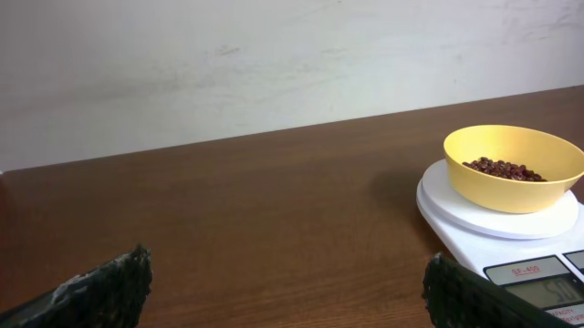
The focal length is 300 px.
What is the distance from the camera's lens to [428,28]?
1.826 ft

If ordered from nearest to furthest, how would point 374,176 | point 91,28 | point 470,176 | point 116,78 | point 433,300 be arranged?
1. point 433,300
2. point 470,176
3. point 374,176
4. point 91,28
5. point 116,78

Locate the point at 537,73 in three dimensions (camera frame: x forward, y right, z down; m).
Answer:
(0.623, 0.521, -0.195)

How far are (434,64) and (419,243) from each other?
16.72 inches

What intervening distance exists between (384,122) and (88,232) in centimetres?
53.5

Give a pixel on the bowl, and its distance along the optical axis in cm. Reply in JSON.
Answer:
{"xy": [511, 186], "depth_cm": 25.8}

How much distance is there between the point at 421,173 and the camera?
0.427 m

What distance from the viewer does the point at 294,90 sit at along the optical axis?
1.934ft

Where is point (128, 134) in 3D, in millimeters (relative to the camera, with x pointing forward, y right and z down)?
(597, -333, -62)

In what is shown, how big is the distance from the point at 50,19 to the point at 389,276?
25.22 inches

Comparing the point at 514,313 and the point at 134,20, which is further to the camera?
the point at 134,20

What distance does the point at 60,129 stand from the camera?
0.579 metres

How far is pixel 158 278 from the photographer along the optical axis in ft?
1.034

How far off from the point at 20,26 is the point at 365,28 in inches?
23.27

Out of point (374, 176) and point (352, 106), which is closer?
point (374, 176)

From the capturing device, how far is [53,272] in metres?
0.340

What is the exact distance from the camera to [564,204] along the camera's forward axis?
0.287 m

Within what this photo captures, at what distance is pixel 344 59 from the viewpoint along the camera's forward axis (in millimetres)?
570
